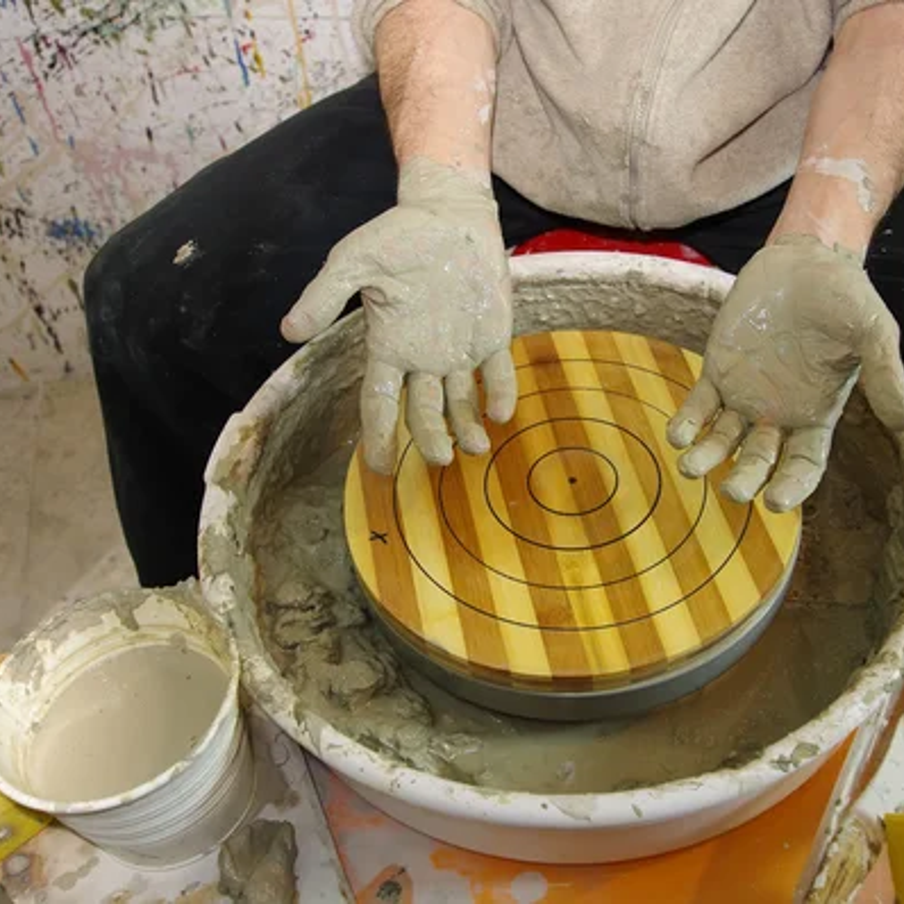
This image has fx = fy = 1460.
Next: depth of the surface at [571, 273] minus depth of the white bucket at [85, 793]. I need it in cm. A rough figure will do.
19 cm.

Next: depth of the surface at [666, 198] minus depth of the striped wooden disc at [568, 528]. I need it in cm. A rough figure will do.
24 cm.

Looking at this photo, what's the depth of the surface at [818, 384] (cm)? A rough figure will do.
98 cm.

Distance of the surface at [39, 732] from the lens (cm)? A rough figure will do.
95 cm.

Give an estimate of the distance between the white bucket at [85, 793] and the striped wooden disc at [568, 528]. I need it in cm. A rough figure will do.
36 cm.

